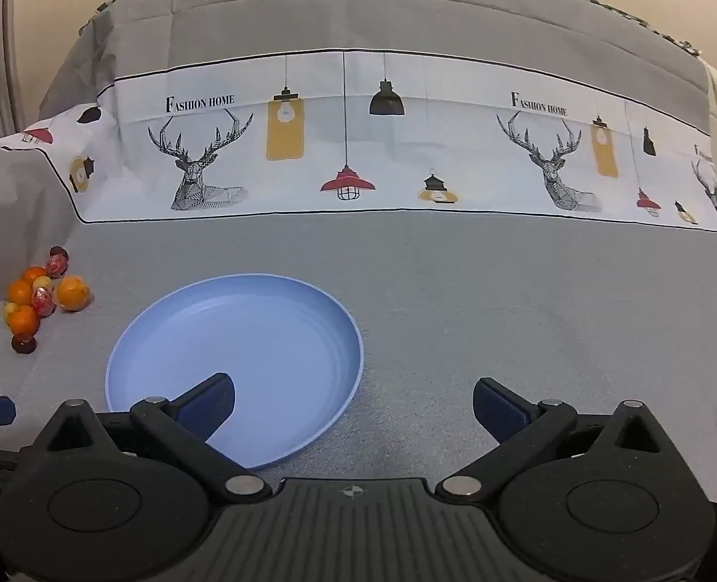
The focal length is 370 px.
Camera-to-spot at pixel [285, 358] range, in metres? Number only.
0.284
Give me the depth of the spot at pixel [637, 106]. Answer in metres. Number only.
0.574
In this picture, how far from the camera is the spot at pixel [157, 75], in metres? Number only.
0.499
